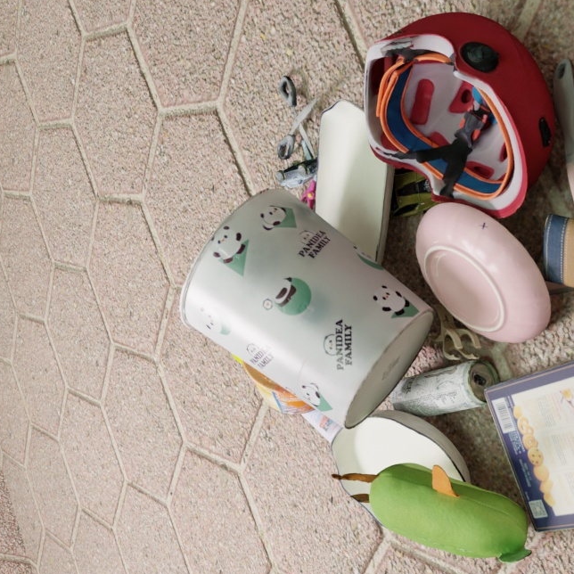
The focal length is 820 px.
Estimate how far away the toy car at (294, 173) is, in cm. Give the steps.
Edges: (277, 181), (317, 162)
Real size ≈ 6.5 cm
Size in the image = √((317 - 277)² + (181 - 162)²) = 44 px
Depth = focal length × real size / size in the image = 820 × 6.5 / 44 = 121.1 cm
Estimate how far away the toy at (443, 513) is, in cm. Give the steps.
Edges: (332, 475), (520, 560)
Real size ≈ 25.4 cm
Size in the image = √((520 - 332)² + (560 - 475)²) = 206 px
Depth = focal length × real size / size in the image = 820 × 25.4 / 206 = 101.1 cm
